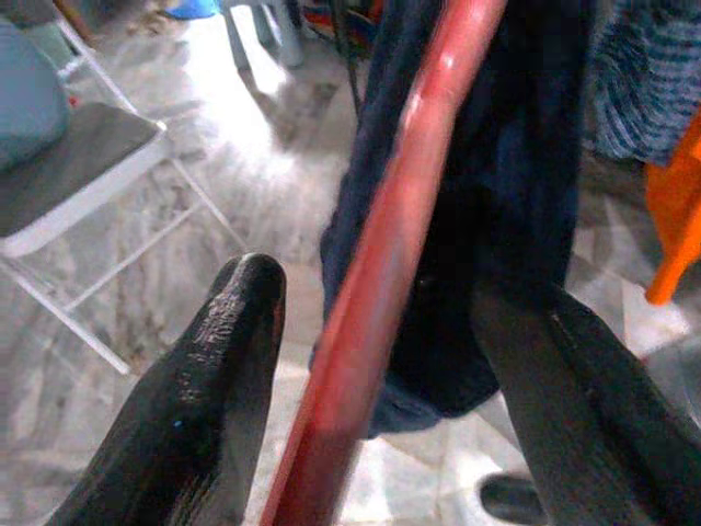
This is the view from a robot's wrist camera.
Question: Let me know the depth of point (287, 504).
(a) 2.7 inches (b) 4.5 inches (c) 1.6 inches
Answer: (a)

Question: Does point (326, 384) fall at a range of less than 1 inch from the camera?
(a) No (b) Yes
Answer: (a)

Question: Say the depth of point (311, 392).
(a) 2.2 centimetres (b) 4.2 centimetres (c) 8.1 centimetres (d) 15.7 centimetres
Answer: (c)

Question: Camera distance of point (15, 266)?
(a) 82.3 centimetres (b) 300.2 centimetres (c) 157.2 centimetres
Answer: (a)

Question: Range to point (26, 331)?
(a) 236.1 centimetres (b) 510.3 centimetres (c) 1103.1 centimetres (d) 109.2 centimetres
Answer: (d)

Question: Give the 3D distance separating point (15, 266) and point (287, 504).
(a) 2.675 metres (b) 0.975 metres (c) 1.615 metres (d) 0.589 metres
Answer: (b)

